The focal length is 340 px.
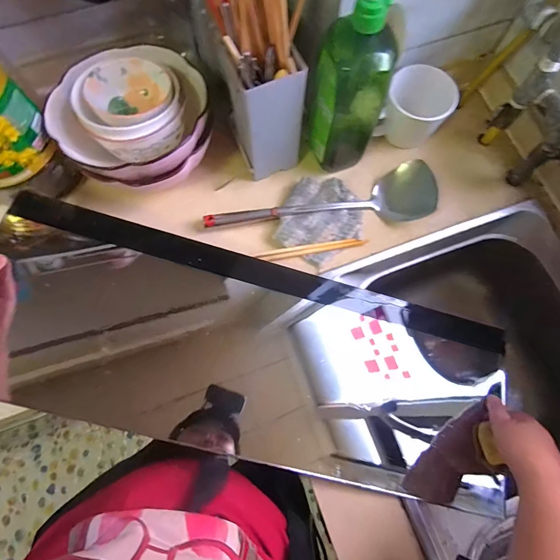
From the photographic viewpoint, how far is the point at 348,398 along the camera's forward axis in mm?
1891

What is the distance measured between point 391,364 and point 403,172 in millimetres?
1049

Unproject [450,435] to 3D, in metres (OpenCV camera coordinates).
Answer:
(0.257, 0.234, 0.512)

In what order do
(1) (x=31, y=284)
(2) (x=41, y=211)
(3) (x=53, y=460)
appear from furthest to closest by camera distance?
(3) (x=53, y=460), (1) (x=31, y=284), (2) (x=41, y=211)

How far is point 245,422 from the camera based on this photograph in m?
2.176

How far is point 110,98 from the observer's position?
50.1 cm

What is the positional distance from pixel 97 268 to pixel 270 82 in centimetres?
88.0

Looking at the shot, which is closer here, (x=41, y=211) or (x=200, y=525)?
(x=200, y=525)

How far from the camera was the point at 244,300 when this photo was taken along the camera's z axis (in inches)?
79.41

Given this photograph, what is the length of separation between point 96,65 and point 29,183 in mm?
197

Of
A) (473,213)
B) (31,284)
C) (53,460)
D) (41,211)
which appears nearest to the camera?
(473,213)

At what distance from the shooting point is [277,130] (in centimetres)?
47.4

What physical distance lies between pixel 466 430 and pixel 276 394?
1820 mm

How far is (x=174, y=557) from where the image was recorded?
0.765 ft

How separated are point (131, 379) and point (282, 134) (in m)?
1.669

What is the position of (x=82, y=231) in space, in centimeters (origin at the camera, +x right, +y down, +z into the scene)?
(-53.2, -13.1, 91.7)

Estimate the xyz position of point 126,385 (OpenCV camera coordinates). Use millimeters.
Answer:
(-793, 545, 1763)

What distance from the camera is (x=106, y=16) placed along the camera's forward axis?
56.3 cm

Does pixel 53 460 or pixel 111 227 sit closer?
pixel 111 227

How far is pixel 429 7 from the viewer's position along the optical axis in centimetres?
47.8

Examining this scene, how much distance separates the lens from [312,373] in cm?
210.2

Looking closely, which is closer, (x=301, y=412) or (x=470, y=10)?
(x=470, y=10)

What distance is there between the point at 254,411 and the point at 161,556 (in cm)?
207.6
